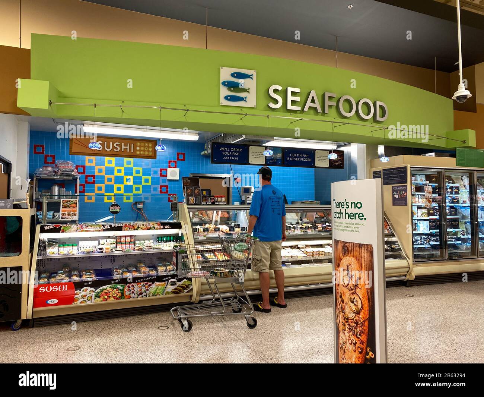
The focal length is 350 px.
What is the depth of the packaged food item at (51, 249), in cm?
454.3
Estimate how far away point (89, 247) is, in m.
4.74
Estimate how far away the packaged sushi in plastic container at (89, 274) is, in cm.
462.9
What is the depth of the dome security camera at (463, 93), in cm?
454.3
